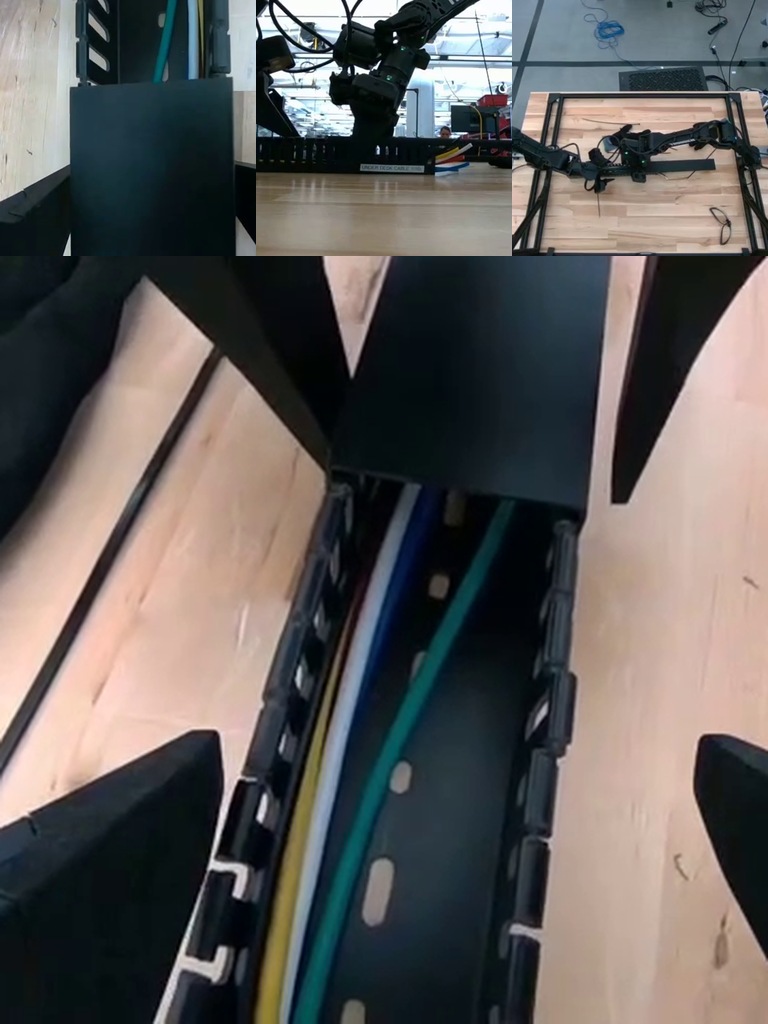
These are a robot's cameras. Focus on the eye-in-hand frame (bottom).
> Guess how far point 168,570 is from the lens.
18.1 cm
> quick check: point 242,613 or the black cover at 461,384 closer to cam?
The black cover at 461,384
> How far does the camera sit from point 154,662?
17.0 cm
